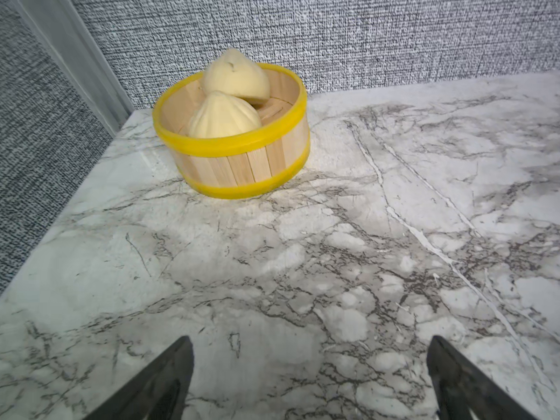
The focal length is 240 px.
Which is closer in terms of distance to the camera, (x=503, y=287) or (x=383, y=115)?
(x=503, y=287)

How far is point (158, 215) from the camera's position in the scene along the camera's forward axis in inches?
9.66

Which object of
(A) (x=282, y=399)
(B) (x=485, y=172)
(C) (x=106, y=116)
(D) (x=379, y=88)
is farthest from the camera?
(C) (x=106, y=116)

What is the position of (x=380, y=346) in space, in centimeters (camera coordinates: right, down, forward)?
(6.7, 8.4, 14.7)

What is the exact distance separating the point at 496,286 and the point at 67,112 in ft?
1.743

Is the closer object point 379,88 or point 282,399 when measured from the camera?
point 282,399

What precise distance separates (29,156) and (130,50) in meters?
0.188

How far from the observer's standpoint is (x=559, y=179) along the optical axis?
0.669ft

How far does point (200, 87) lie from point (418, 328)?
0.293m

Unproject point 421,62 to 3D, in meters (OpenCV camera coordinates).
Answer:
(0.227, -0.221, 0.355)

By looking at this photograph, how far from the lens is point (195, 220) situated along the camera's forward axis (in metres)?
0.235

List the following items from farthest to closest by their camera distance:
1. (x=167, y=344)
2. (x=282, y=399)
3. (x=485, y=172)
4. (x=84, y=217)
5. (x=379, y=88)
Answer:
1. (x=379, y=88)
2. (x=84, y=217)
3. (x=485, y=172)
4. (x=167, y=344)
5. (x=282, y=399)

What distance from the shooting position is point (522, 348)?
0.434ft

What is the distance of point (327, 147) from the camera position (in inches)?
10.94

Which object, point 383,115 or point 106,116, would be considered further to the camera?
point 106,116

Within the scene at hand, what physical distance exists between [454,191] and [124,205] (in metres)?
0.332

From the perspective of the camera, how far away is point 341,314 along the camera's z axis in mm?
163

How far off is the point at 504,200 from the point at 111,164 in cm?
42.9

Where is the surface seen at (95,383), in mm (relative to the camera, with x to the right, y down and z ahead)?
(-117, 104, 162)

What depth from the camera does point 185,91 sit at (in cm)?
27.7

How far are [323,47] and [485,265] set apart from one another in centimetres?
34.3

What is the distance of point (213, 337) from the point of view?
0.549 ft

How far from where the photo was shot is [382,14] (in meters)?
0.325
